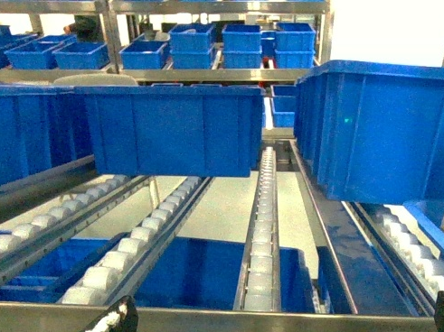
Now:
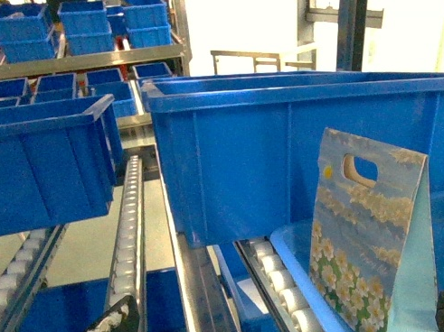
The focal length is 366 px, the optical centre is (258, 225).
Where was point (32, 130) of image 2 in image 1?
[213, 94]
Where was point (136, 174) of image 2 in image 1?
[271, 160]
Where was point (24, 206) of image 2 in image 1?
[188, 155]
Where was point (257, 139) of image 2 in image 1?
[411, 113]
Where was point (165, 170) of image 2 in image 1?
[325, 127]
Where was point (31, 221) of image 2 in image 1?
[191, 168]
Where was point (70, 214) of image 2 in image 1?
[221, 168]
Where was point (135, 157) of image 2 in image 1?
[270, 148]
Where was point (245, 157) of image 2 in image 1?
[397, 127]
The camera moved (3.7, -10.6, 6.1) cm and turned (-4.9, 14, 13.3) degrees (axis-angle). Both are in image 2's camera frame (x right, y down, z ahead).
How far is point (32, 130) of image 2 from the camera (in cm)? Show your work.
Match in image 1: (213, 94)
Lens distortion: small
Without the rotation = (213, 94) rotated by (4.9, -14, -13.3) degrees = (78, 73)
Shift in y = 73 - 130 = -57 px
Pixels from centre = 73 - 225 = -152 px
Depth = (focal length * move down - pixels from centre * move ahead) / shift = (366 * (-10.6) - (-152) * 6.1) / (-57) = (-3879.6 - (-927.2)) / (-57) = -2952.4 / (-57) = 51.8 cm
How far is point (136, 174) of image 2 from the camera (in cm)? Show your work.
Match in image 1: (271, 160)
Lens distortion: small
Without the rotation = (271, 160) rotated by (4.9, -14, -13.3) degrees = (161, 134)
Shift in y = 134 - 174 = -40 px
Pixels from centre = 134 - 225 = -91 px
Depth = (focal length * move down - pixels from centre * move ahead) / shift = (366 * (-10.6) - (-91) * 6.1) / (-40) = (-3879.6 - (-555.1)) / (-40) = -3324.5 / (-40) = 83.1 cm
